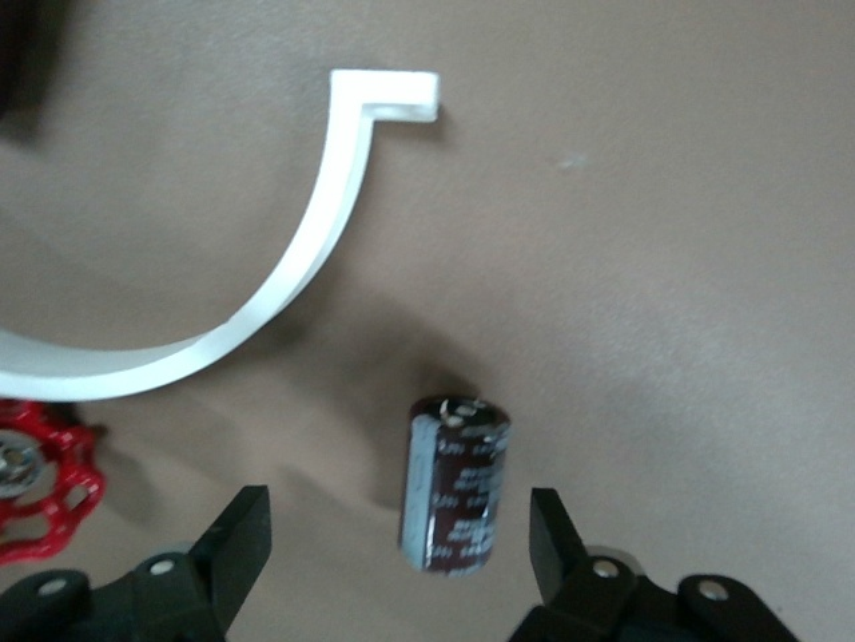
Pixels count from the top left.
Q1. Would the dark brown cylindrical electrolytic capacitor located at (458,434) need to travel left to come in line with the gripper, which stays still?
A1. Yes

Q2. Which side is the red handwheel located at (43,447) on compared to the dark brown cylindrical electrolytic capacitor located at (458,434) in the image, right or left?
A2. Left

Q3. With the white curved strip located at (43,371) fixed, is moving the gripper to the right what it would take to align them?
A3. No

